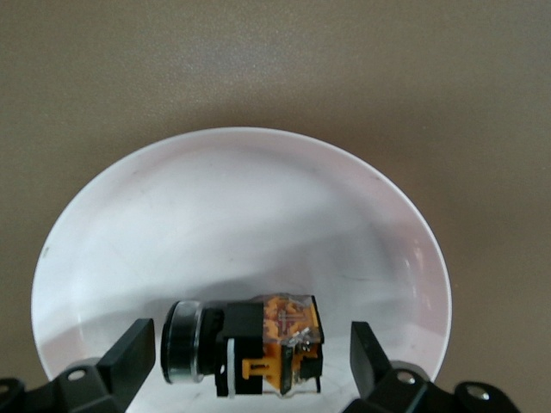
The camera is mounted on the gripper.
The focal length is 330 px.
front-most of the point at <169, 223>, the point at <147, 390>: the point at <169, 223>
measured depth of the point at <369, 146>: 147 mm
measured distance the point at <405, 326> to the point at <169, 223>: 124 mm
